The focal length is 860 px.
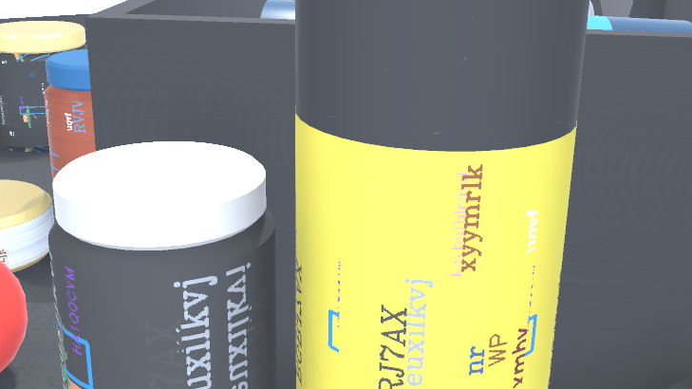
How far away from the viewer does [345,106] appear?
0.778 ft

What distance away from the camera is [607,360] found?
373mm

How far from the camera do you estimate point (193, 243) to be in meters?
0.260

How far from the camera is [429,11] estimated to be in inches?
8.60

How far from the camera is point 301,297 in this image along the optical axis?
0.278 meters

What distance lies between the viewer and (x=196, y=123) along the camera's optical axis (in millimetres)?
351

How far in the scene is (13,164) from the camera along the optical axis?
2.303ft

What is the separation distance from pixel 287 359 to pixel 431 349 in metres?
0.146

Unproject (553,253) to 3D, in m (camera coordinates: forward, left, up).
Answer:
(0.261, -0.063, -0.018)

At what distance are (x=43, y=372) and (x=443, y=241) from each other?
0.253m

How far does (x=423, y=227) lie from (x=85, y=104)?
0.314m

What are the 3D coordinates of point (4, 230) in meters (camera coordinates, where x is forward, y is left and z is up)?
(0.498, 0.195, -0.020)

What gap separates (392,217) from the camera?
0.787ft

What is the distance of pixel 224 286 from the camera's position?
0.877 ft

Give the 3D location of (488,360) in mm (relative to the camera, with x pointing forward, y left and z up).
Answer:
(256, -42, -49)
